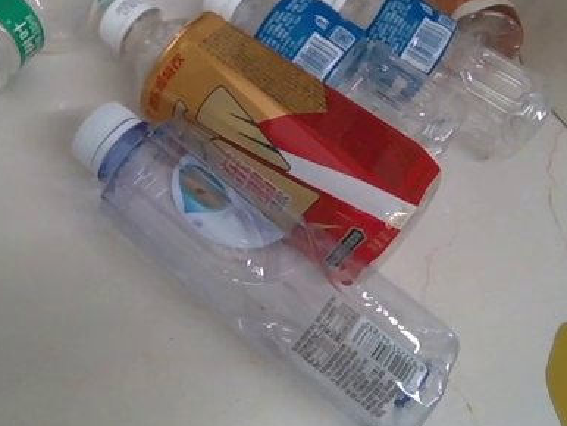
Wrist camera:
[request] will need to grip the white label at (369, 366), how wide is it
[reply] About 26 mm
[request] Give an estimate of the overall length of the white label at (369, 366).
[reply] About 43 mm
